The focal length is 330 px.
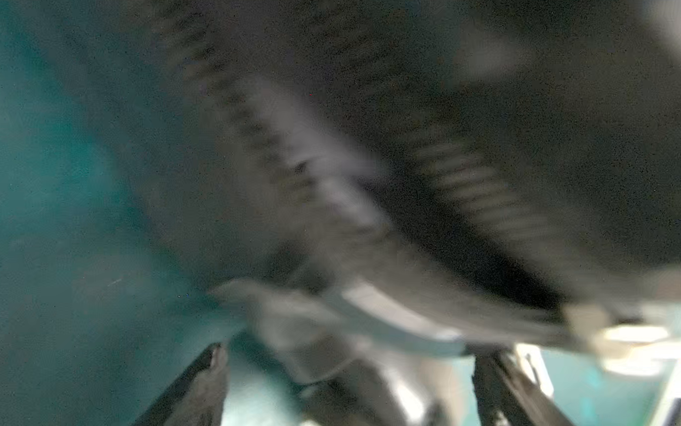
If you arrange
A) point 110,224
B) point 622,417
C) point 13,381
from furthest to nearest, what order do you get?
point 622,417 > point 110,224 > point 13,381

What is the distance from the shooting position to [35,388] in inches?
4.99

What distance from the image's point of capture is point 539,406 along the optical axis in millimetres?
74

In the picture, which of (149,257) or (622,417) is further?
(622,417)

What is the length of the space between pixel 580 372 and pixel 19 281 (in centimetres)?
37.8

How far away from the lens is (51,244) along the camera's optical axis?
137mm

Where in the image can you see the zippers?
(236, 106)

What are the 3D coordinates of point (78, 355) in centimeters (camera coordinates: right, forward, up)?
(-9.8, 13.4, -4.9)

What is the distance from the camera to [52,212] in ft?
0.456

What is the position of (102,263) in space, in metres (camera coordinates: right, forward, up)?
(-0.098, 0.144, -0.018)

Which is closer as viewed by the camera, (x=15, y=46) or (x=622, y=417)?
(x=15, y=46)

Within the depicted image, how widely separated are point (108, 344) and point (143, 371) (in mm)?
17

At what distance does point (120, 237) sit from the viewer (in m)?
0.149

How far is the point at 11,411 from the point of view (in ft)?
0.403

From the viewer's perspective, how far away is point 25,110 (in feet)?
0.463

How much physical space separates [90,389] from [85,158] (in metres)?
0.087

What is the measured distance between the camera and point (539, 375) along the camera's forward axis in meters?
0.263
